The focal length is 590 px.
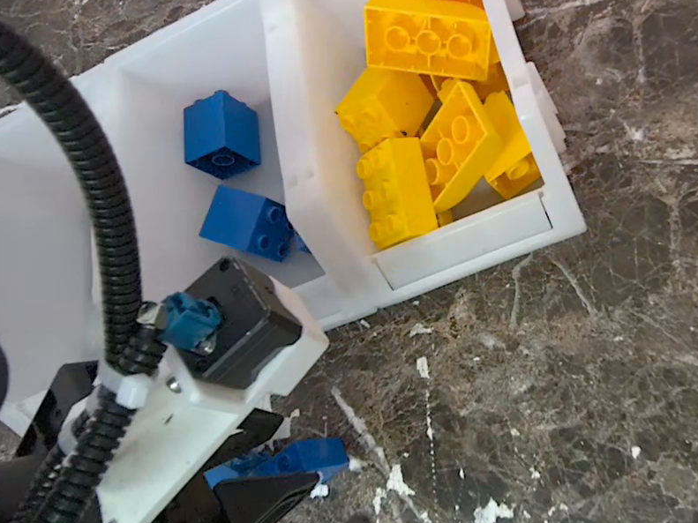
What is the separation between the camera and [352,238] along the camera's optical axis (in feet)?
0.999

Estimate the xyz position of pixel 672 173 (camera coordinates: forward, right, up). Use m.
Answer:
(0.278, 0.168, 0.042)

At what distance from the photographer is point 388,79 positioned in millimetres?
318

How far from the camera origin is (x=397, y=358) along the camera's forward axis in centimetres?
34.9

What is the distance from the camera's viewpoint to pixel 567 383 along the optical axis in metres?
0.292

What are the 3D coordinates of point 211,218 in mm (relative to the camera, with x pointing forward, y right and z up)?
(394, -75, 26)

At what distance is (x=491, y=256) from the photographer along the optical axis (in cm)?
29.4

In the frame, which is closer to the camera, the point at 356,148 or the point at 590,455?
the point at 590,455

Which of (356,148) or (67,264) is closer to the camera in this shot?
(356,148)

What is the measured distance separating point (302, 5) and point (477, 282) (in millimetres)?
172

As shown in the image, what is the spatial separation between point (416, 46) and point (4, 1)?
49.6cm

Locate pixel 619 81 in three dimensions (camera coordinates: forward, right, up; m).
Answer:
(0.303, 0.150, 0.095)

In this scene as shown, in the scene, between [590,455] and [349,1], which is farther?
[349,1]

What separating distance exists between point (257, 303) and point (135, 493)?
7.1 centimetres

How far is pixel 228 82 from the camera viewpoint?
41.8 centimetres

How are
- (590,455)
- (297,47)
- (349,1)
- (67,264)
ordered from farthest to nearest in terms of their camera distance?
(67,264) > (349,1) > (297,47) > (590,455)

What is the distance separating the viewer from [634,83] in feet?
0.978

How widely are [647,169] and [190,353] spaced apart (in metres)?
0.227

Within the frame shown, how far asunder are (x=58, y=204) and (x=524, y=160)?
343mm

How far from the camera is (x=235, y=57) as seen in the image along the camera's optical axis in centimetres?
39.7

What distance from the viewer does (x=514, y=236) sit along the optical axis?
28.5 cm

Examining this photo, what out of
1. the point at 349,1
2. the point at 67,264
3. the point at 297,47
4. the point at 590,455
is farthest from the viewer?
the point at 67,264

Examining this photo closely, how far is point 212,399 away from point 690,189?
0.766 feet
